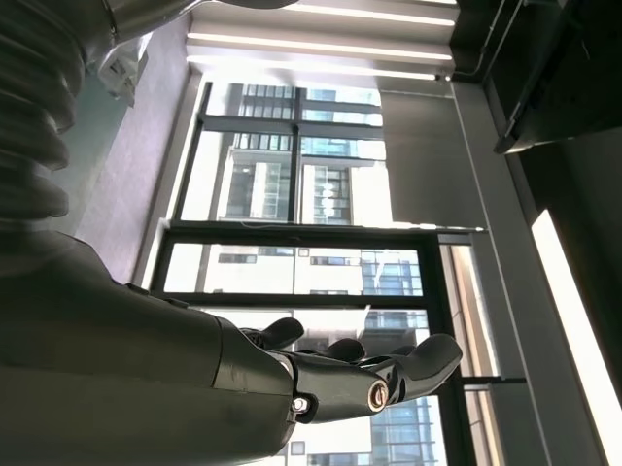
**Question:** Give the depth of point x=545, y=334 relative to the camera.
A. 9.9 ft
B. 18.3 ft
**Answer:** A

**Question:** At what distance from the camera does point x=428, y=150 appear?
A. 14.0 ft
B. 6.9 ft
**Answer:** A

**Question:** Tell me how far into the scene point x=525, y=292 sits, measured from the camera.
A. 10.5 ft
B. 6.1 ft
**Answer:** A

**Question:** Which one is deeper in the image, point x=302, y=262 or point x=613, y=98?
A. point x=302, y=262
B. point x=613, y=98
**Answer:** A

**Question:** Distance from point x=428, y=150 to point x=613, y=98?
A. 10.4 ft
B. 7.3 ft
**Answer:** A

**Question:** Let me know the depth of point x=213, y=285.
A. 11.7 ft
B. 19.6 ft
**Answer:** A

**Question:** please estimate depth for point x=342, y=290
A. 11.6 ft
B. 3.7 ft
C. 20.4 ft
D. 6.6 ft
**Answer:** A

